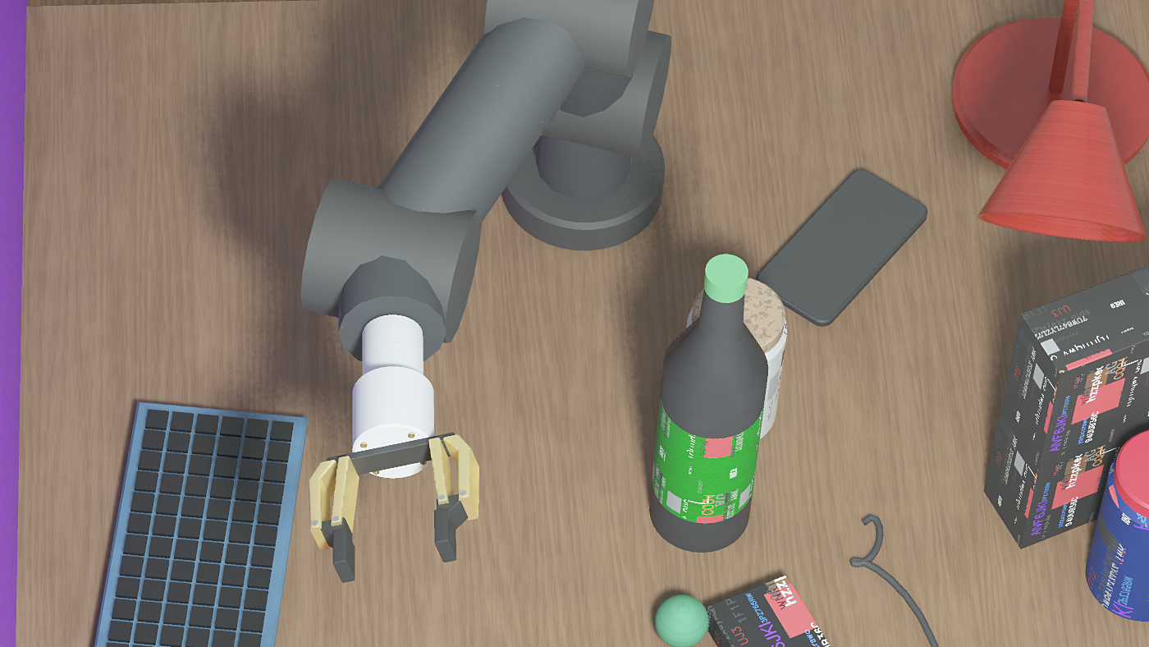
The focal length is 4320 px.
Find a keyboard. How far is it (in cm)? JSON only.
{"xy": [203, 529], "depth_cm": 321.7}
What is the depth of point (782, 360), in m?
3.240
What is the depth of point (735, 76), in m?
3.514
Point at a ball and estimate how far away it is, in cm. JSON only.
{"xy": [681, 621], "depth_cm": 315.9}
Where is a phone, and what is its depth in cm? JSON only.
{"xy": [842, 247], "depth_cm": 340.4}
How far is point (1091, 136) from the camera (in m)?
3.102
